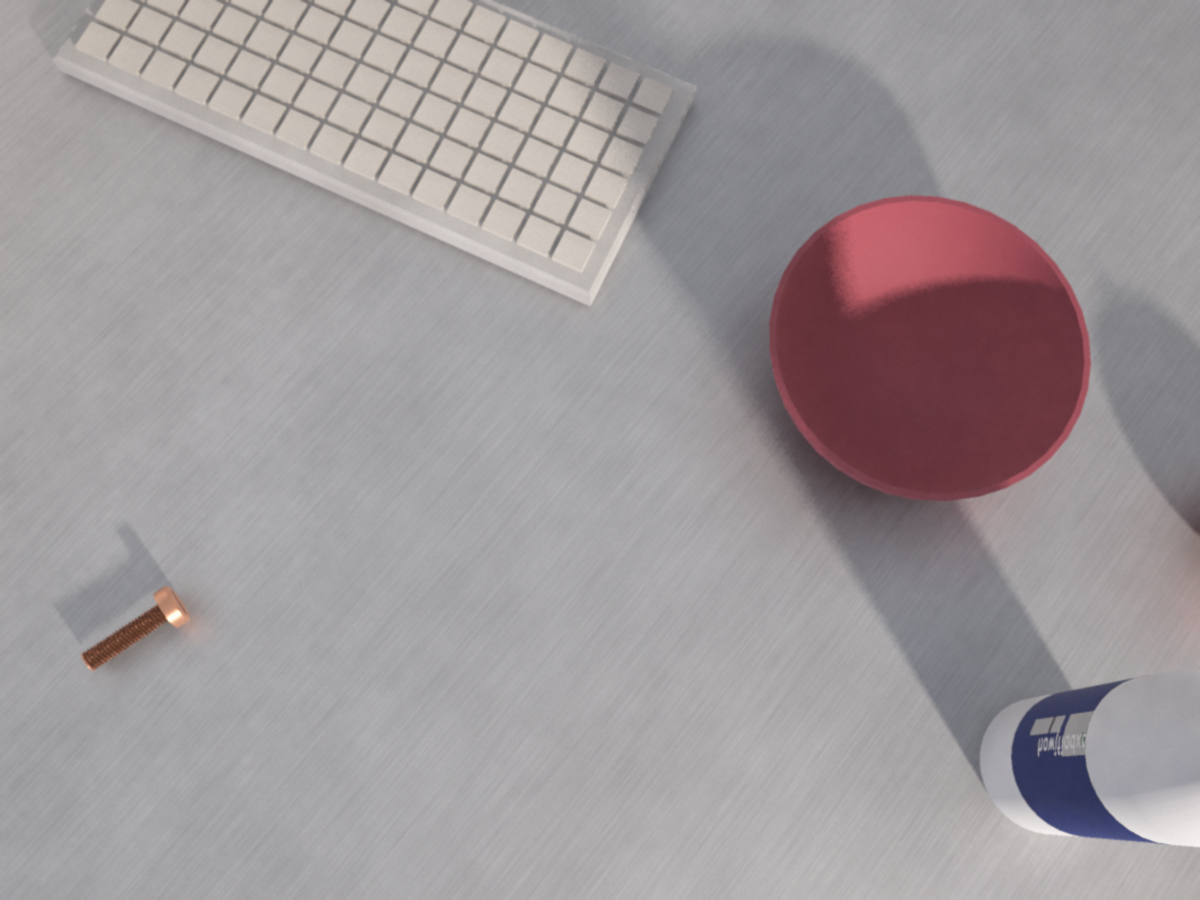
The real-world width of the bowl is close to 14.6 cm.
